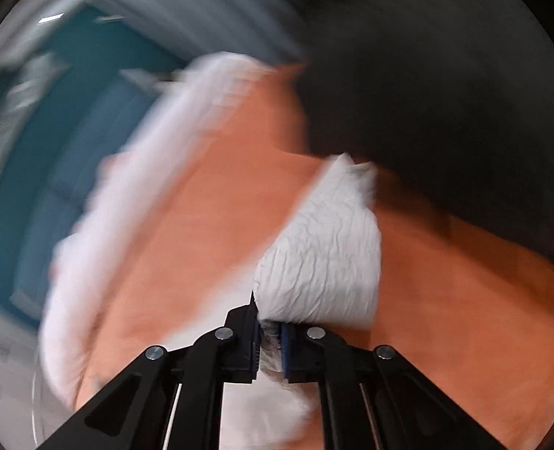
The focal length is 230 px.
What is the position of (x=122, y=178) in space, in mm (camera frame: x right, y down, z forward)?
(-462, -143, 559)

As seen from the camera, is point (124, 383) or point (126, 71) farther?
point (126, 71)

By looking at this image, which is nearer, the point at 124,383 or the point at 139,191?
the point at 124,383

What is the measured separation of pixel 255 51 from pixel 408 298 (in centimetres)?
144.9

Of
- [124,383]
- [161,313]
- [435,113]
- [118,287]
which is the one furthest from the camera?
[118,287]

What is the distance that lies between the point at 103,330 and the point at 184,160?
66.1cm

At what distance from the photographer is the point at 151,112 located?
1.223 metres

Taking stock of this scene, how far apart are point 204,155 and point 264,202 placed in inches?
15.63

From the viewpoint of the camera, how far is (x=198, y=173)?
56.2 cm

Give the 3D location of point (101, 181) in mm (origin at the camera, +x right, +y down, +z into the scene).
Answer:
(-1133, -290, 1131)

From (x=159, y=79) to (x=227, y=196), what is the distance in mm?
1548

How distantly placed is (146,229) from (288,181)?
1.576 feet

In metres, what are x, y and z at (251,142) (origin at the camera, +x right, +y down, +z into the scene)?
(-0.050, -0.167, 0.435)

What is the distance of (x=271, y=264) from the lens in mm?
102

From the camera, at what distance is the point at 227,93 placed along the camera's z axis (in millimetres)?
689

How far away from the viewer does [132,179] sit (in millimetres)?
547

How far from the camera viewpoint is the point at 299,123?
7.67 inches

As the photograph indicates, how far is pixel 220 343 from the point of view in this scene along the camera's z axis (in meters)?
0.073

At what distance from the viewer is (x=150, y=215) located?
1.876ft

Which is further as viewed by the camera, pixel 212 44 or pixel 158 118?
pixel 212 44

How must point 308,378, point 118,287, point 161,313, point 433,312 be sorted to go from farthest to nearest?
point 118,287, point 161,313, point 433,312, point 308,378

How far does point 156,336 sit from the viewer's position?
32.6 centimetres

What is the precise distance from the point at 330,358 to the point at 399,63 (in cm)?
15.4
